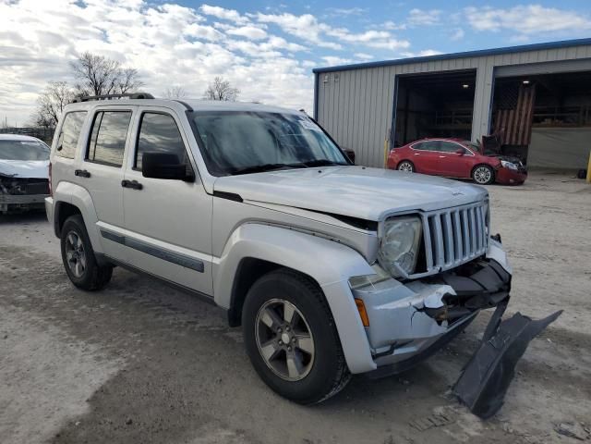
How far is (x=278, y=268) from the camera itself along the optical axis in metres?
3.00

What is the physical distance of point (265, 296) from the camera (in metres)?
2.95

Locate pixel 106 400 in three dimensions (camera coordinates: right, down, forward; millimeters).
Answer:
(-1215, 1144, 3010)

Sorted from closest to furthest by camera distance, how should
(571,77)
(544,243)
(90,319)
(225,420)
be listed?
(225,420) → (90,319) → (544,243) → (571,77)

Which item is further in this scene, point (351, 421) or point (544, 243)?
point (544, 243)

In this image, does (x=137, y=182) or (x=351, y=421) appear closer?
(x=351, y=421)

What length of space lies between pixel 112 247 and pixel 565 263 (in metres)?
5.54

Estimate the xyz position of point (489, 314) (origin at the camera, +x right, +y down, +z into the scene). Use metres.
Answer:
(1.83, 0.87, 4.41)

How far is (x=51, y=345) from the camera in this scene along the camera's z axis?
3766mm

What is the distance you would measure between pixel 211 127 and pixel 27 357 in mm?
2250

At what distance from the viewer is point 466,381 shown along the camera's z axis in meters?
3.01

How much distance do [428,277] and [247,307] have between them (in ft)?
3.88

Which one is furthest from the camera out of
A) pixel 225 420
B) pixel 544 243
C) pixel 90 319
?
pixel 544 243

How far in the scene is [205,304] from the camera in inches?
185

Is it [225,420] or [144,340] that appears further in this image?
[144,340]

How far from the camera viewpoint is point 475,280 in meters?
3.04

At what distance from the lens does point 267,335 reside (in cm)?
306

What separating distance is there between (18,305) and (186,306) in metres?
1.65

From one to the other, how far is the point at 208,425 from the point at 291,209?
137cm

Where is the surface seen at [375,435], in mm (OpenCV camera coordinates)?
(460, 1225, 2691)

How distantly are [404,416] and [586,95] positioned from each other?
31.0 m

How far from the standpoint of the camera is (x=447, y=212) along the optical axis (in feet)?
9.73

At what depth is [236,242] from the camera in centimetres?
307
